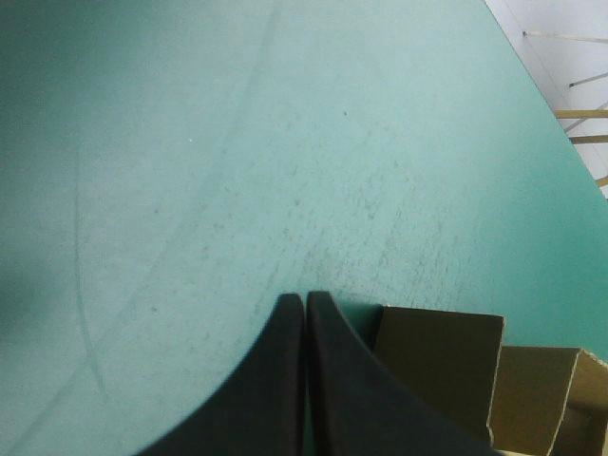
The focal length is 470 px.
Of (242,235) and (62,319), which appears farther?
(242,235)

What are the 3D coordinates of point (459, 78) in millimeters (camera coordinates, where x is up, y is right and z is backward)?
(125, 157, -466)

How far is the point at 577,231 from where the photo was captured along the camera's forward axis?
61.6 cm

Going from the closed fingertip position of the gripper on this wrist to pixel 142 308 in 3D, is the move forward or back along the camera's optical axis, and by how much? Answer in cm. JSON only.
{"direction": "forward", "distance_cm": 12.3}

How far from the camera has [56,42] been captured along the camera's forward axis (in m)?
0.229

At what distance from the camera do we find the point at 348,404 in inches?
2.77

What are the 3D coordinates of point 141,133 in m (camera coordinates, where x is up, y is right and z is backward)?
(0.038, -0.085, -0.252)

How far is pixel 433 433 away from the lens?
0.062 meters

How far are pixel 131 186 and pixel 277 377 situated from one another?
19.1cm

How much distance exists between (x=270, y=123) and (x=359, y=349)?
23.6cm

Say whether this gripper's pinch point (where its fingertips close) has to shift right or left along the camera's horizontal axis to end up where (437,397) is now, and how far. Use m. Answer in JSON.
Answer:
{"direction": "right", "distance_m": 0.080}

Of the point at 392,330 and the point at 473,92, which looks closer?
the point at 392,330

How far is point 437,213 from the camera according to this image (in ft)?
1.383

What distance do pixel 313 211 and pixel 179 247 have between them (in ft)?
0.338

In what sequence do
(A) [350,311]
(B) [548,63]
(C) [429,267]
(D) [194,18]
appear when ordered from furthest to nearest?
(B) [548,63], (C) [429,267], (A) [350,311], (D) [194,18]

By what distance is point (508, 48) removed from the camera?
0.542 metres

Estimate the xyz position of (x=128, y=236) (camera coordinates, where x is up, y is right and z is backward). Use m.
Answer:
(-0.016, -0.088, -0.242)

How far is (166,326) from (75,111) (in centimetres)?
11.9

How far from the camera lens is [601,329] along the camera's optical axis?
2.088 feet

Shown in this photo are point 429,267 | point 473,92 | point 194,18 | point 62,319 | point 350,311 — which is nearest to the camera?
point 62,319

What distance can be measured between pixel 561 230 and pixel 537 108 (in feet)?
0.502

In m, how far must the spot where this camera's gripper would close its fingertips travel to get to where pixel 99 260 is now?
0.151

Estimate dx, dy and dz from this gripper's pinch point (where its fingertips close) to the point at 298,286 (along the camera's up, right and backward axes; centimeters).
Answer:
(-2.3, -0.3, -19.1)

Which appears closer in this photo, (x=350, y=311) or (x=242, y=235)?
(x=242, y=235)

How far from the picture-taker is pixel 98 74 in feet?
0.790

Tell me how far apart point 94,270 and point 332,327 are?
17.1cm

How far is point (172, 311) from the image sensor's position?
0.831ft
